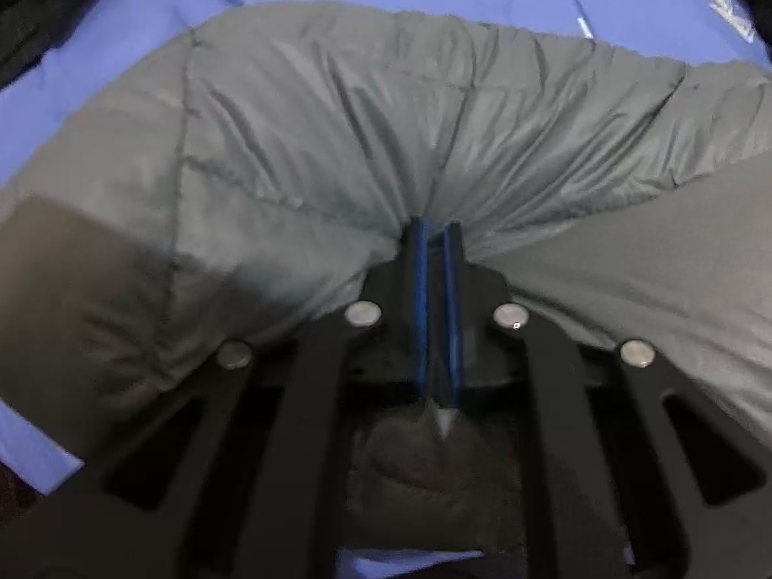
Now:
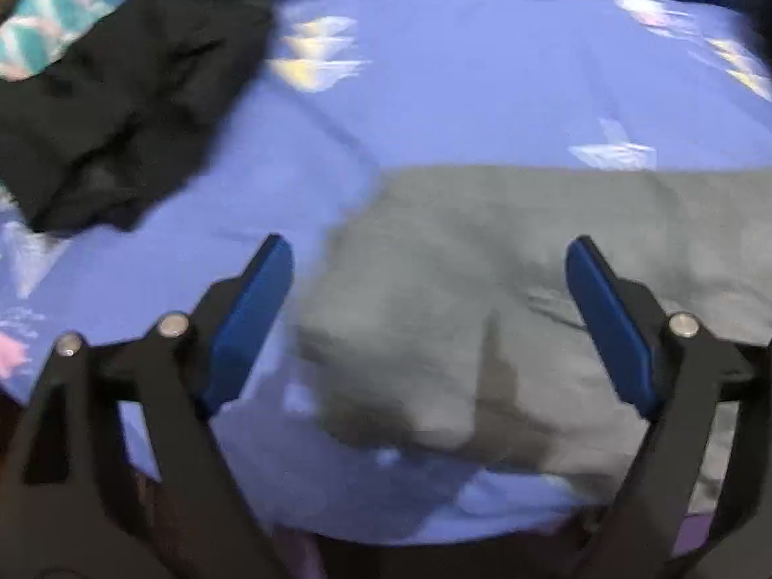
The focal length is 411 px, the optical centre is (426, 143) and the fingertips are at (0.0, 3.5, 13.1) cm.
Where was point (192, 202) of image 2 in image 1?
[36, 80]
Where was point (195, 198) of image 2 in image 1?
[40, 74]
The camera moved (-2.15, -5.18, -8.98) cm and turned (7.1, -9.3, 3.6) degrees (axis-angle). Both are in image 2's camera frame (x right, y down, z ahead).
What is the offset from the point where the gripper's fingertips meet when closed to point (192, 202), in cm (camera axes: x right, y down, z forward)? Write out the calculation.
In image 1: (36, 80)
Lens distortion: too large to triangulate
Depth: about 30.5 cm
Right of the camera: about -19.9 cm
Down from the camera: about 5.1 cm
From the fingertips = (right, down, depth) - fingertips = (-19.9, 5.1, 30.5) - (0.0, 3.5, 13.1) = (-19.9, 1.6, 17.4) cm
If I closed now, would that point be between the fingertips? no
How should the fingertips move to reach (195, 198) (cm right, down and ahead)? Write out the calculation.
In image 1: (40, 74)
Lens distortion: too large to triangulate
Depth: about 30.9 cm
Right of the camera: about -19.8 cm
Down from the camera: about 4.7 cm
From the fingertips = (right, down, depth) - fingertips = (-19.8, 4.7, 30.9) - (0.0, 3.5, 13.1) = (-19.8, 1.2, 17.8) cm
If I closed now, would that point be between the fingertips? no
